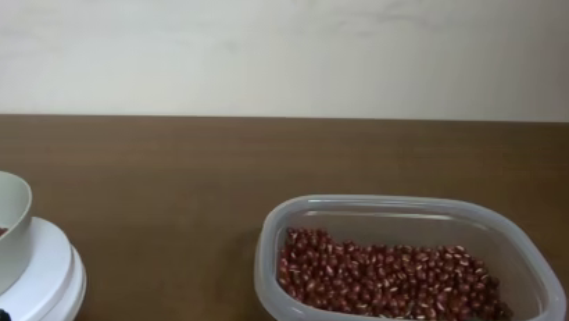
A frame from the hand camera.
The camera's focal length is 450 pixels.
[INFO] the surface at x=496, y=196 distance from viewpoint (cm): 46.7
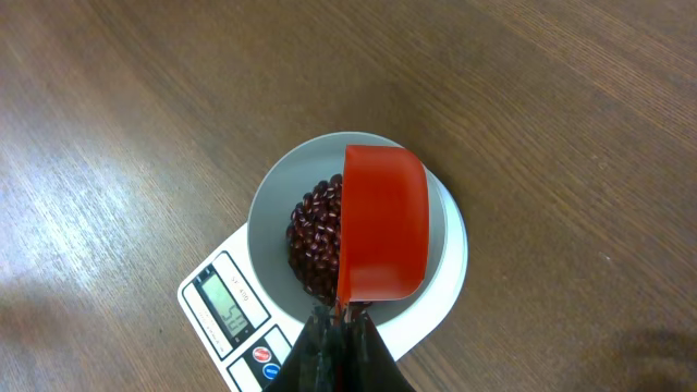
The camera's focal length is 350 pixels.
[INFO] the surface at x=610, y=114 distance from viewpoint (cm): 27.8
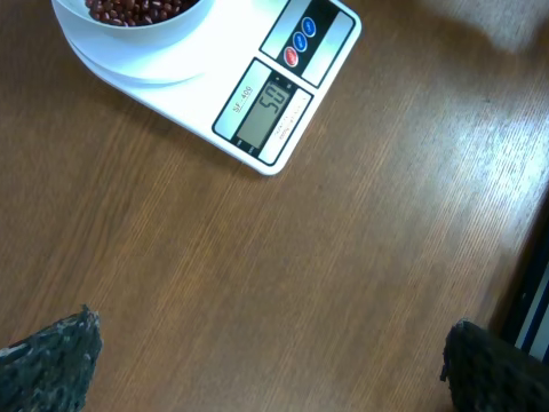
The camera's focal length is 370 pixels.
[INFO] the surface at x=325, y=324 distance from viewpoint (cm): 29.9
